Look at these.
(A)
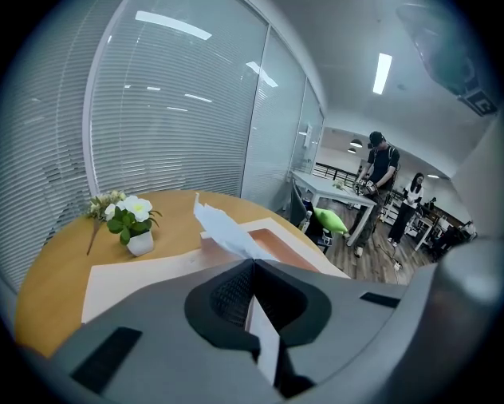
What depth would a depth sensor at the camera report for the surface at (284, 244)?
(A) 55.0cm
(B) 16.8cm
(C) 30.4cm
C
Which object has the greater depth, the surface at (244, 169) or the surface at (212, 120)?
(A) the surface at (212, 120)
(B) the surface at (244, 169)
B
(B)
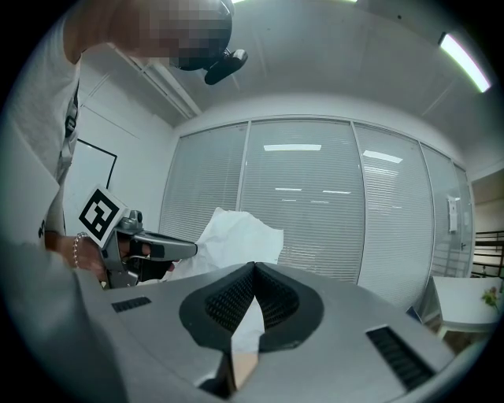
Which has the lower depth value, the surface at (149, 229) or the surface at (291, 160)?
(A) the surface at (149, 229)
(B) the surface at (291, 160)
B
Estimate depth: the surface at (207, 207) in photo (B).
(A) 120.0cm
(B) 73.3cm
A
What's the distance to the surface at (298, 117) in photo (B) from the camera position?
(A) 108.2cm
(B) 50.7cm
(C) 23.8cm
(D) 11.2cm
A
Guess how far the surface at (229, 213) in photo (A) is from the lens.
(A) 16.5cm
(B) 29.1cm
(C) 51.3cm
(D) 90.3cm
C
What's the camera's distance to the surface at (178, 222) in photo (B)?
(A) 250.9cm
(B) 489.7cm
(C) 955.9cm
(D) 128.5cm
D
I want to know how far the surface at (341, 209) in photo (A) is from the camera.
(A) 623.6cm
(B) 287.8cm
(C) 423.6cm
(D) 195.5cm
B
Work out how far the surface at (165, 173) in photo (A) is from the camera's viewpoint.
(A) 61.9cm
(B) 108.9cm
A
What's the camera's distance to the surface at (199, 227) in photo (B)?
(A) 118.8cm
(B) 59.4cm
A
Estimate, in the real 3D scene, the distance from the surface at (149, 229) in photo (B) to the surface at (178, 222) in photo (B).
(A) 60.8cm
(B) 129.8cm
A
